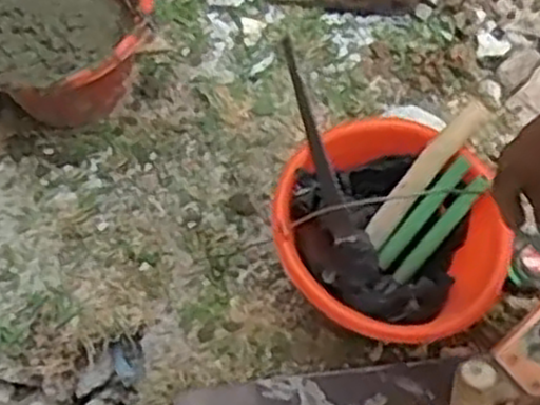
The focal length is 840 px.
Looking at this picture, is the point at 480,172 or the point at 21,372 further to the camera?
the point at 21,372

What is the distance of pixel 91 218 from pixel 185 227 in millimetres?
117

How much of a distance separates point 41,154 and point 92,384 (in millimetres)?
302

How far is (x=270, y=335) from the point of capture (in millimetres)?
977

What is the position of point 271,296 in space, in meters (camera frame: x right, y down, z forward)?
(0.001, 0.111, 1.002)

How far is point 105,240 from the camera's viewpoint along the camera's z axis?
1.03 m

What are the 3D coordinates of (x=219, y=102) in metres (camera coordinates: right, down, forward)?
(-0.068, -0.134, 1.130)

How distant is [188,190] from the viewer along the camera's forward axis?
3.512ft

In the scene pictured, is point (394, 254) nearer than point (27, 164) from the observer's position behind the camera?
Yes

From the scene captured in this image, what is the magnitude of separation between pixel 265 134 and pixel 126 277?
266mm

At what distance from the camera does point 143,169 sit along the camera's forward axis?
1.09 m

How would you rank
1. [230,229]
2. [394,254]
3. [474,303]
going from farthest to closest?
1. [230,229]
2. [394,254]
3. [474,303]

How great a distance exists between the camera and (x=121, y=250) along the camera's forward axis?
1.02 metres

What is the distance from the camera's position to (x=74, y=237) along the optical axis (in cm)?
102.5

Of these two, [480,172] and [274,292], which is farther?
[274,292]

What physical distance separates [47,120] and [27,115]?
0.03m

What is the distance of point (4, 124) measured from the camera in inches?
43.73

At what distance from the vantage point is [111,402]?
1.03 meters

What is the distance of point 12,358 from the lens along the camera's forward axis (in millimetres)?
998

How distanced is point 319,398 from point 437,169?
276mm

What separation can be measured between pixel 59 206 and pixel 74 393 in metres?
0.23

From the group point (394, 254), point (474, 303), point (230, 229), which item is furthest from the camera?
point (230, 229)

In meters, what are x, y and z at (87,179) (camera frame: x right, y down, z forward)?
(-0.236, -0.029, 1.073)
